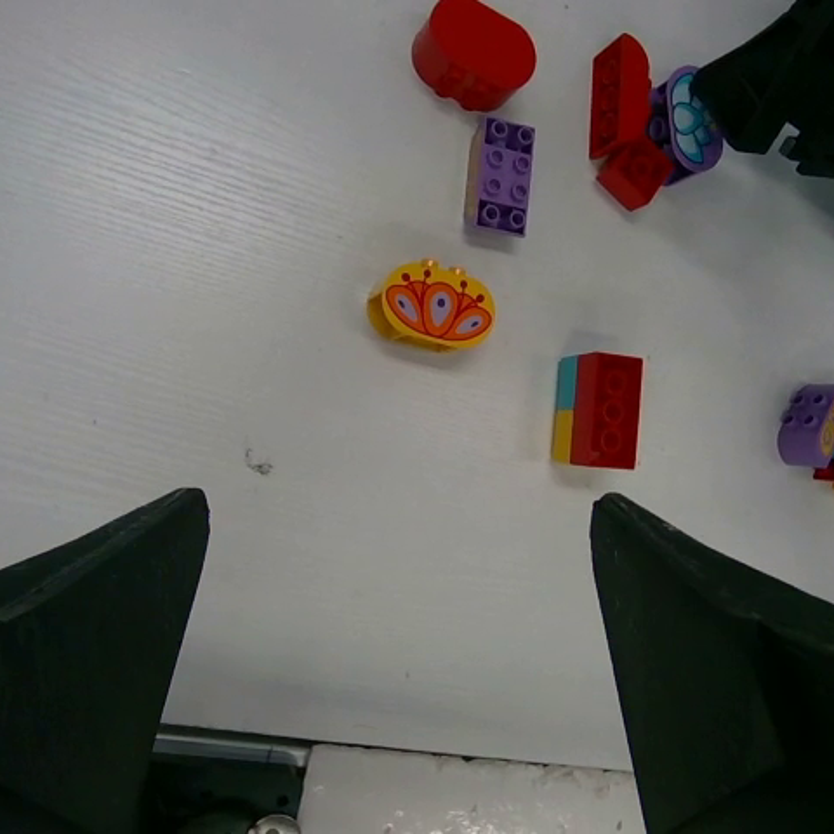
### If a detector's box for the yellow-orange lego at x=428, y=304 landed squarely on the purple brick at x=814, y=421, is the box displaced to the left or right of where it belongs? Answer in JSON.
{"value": "right"}

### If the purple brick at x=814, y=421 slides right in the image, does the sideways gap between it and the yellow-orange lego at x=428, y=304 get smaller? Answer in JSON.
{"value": "no"}

